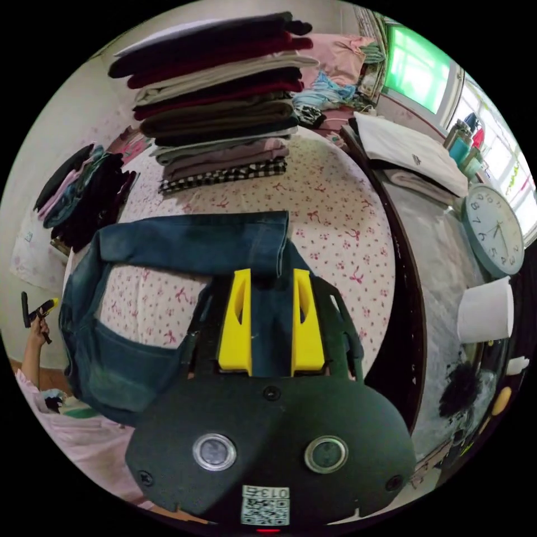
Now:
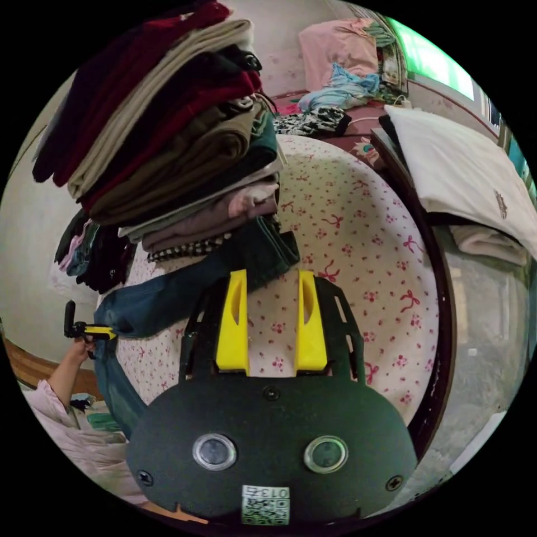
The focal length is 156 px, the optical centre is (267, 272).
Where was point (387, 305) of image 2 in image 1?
[355, 205]
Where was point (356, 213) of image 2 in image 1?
[331, 166]
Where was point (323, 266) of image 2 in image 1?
[316, 186]
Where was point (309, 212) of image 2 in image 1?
[303, 162]
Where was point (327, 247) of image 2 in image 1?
[317, 178]
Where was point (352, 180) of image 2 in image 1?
[327, 151]
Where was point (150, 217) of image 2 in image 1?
[198, 140]
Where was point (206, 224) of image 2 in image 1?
[242, 154]
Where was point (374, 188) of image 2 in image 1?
[341, 156]
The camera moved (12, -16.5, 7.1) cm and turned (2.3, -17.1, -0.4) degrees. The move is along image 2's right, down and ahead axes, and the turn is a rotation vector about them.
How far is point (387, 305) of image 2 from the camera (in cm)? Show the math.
In image 1: (355, 205)
Lens distortion: too large to triangulate
Estimated depth ≈ 14.5 cm
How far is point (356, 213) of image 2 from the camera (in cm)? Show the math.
In image 1: (331, 166)
Lens distortion: too large to triangulate
Estimated depth ≈ 19.8 cm
